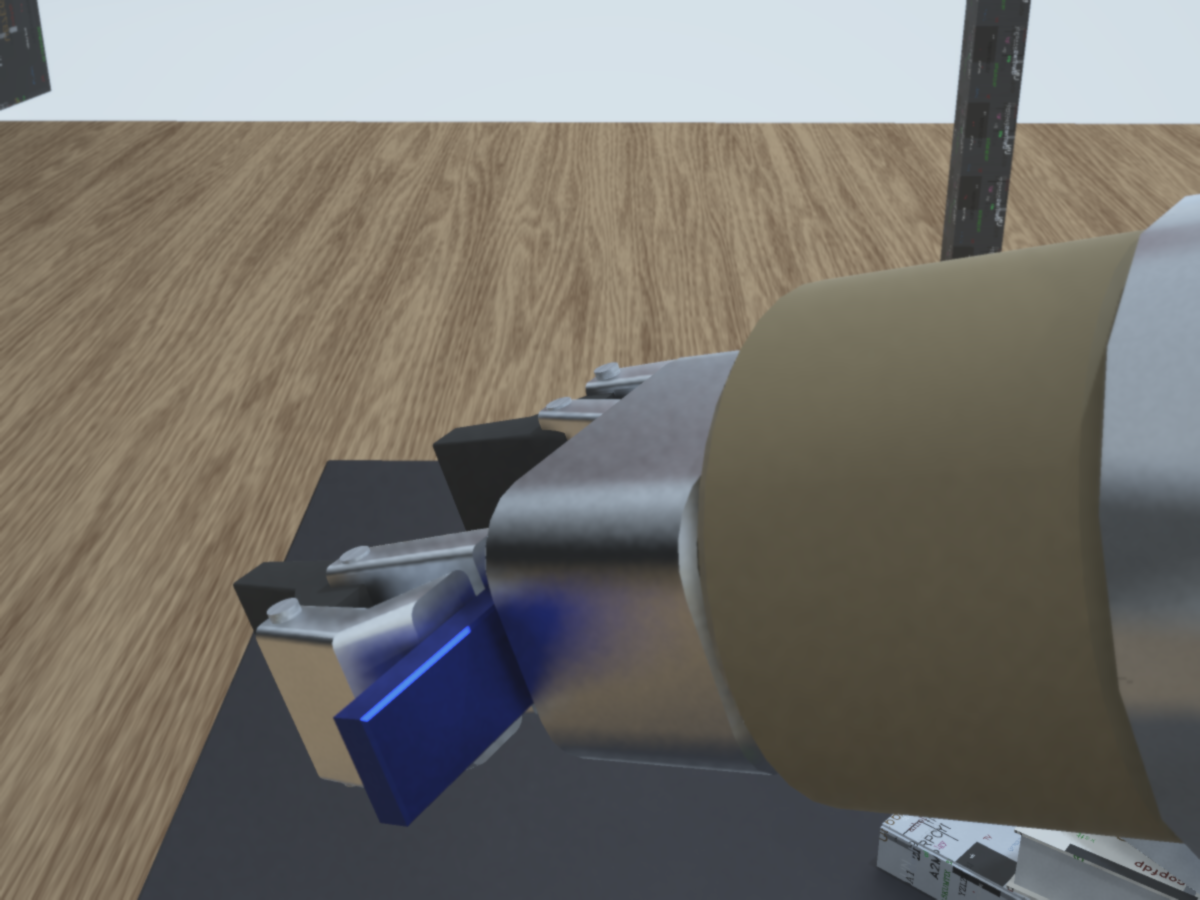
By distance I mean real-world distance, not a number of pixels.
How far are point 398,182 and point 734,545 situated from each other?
12.550 feet

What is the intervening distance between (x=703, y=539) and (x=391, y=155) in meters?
4.118

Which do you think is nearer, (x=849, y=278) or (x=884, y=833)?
(x=849, y=278)

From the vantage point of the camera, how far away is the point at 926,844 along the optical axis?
48.5cm

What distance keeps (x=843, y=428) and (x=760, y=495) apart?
1.2 centimetres

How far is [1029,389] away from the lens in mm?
149

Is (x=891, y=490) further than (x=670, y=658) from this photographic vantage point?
No

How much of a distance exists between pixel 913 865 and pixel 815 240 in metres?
3.006

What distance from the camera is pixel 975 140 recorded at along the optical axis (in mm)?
1544

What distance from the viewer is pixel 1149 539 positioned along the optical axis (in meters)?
0.135

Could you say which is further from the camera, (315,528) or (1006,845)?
(315,528)

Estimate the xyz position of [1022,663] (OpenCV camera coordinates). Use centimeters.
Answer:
(4.2, 2.1, 14.7)

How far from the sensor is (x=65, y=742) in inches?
64.95

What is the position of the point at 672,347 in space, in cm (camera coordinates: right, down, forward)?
(13.7, -19.3, 277.5)

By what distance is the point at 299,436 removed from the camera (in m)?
2.406

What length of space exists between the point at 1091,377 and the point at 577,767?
1.407 feet

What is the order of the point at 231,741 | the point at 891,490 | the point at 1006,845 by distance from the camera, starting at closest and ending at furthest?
the point at 891,490
the point at 1006,845
the point at 231,741

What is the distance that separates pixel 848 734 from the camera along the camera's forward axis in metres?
0.165

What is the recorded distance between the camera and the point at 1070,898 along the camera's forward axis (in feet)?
1.355

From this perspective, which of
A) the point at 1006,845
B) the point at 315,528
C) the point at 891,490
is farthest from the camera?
the point at 315,528

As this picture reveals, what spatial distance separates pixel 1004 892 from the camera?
46.6cm

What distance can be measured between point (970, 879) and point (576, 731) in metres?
0.320

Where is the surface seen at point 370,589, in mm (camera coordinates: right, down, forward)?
(-33, 20, 211)
